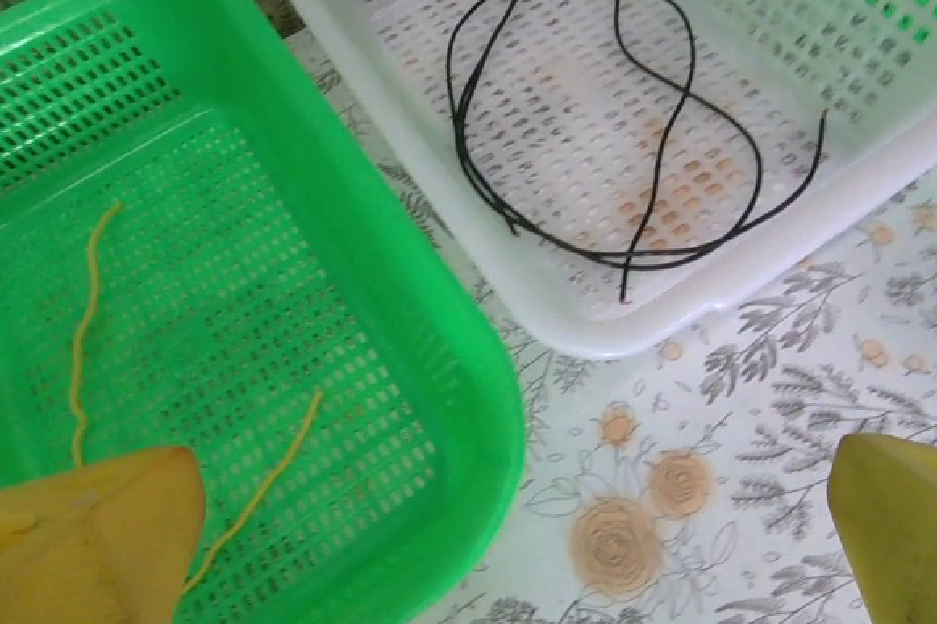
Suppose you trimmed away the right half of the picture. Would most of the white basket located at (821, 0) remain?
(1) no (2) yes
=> (1) no
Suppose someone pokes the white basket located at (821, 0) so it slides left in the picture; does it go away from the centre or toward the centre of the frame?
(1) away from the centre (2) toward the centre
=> (2) toward the centre
